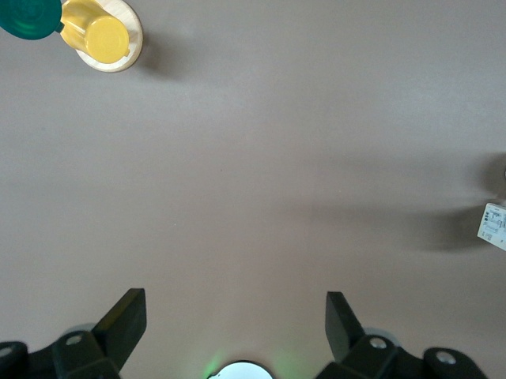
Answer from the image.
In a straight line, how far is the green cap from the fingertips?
35.8 cm
